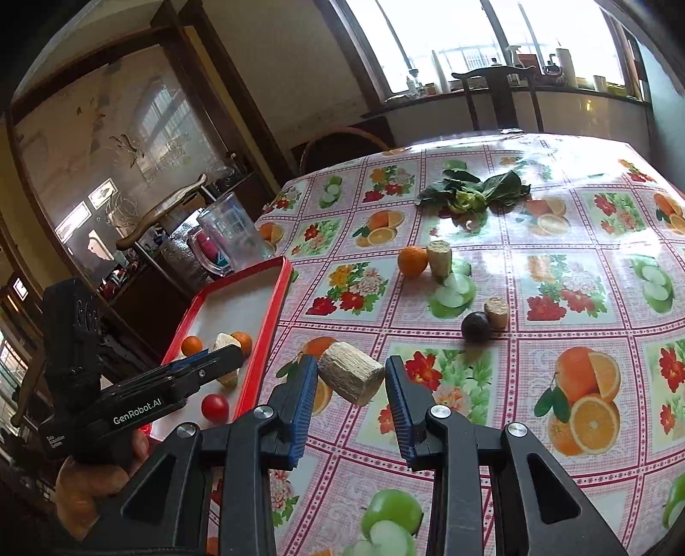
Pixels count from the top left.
Q1. Compare the depth of point [415, 516] and point [415, 113]. Which is farther?
A1. point [415, 113]

Q2. Checking: how far is point [294, 160] from my camera right now? Measure in cm.
A2. ~187.3 centimeters

Q3. From the camera's point of view, how much farther is point [467, 88] than point [258, 254]? Measure in cm.
A3. ~51.6 centimeters

Q4. Camera distance of point [216, 164]? Measure in cm.
A4. ~140.7 centimeters

Q5. Point [503, 347]: less than 30 centimeters from camera? True or false?
A5. true

Q6. How far is it from point [415, 516] over to point [467, 88]? Measure in cm.
A6. ~158.5 centimeters

Q7. Please compute the straight-line distance between point [503, 347] and point [258, 254]. Measure in cm.
A7. ~39.8 centimeters

Q8. So how far is point [216, 164] from point [415, 113]? Measure in cm.
A8. ~129.2 centimeters

